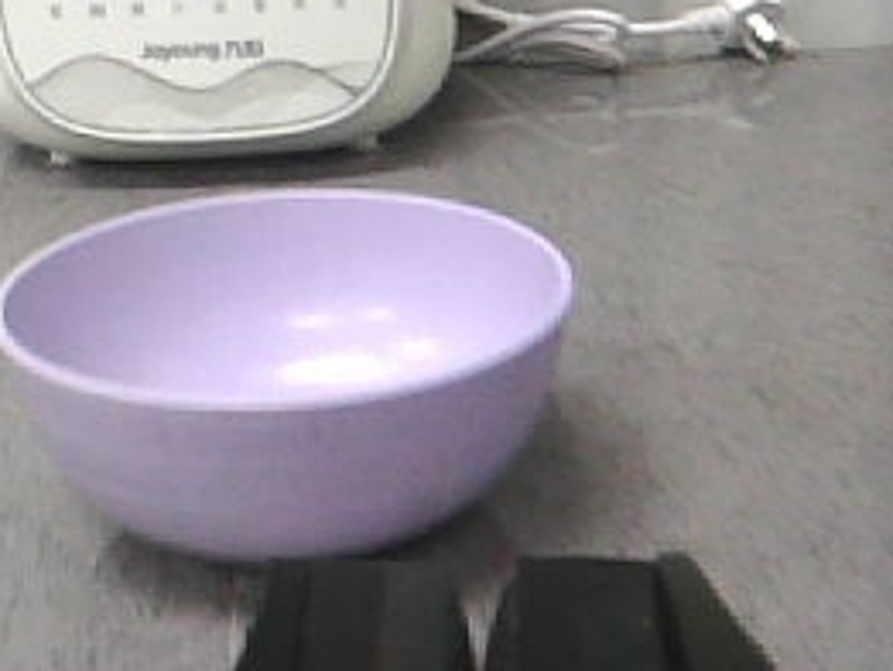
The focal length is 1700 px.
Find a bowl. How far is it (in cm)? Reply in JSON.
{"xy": [193, 320], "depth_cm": 43.7}
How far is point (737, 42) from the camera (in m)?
0.835
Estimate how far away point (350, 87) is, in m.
0.645
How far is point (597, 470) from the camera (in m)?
0.428
